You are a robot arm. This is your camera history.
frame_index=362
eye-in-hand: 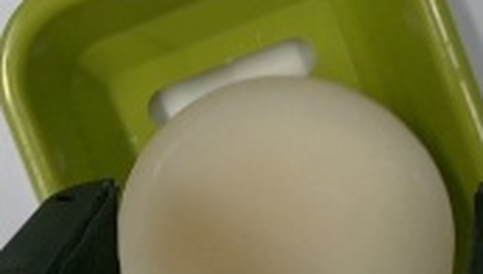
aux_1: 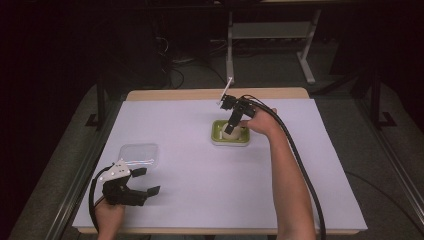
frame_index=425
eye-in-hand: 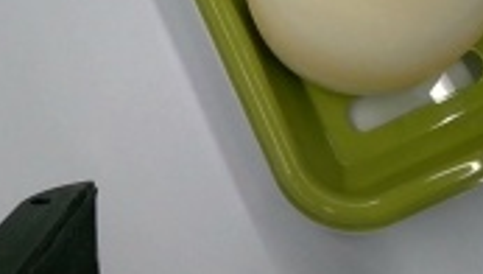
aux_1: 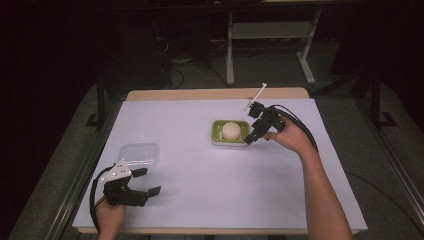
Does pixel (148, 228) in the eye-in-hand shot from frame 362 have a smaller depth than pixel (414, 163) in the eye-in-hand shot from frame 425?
Yep

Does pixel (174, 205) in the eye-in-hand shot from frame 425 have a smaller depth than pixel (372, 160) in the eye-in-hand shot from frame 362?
Nope

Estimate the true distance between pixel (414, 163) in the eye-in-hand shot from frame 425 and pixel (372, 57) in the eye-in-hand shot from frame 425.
3.6 cm

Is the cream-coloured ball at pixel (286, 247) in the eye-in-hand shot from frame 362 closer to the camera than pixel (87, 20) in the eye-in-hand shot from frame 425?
Yep

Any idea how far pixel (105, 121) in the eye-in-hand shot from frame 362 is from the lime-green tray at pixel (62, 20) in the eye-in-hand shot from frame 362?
2.7 cm

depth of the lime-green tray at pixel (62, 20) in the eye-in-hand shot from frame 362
13.2 cm

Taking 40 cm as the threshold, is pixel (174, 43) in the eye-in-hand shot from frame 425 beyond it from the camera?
Nope

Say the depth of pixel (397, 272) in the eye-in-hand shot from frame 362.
11.2 cm

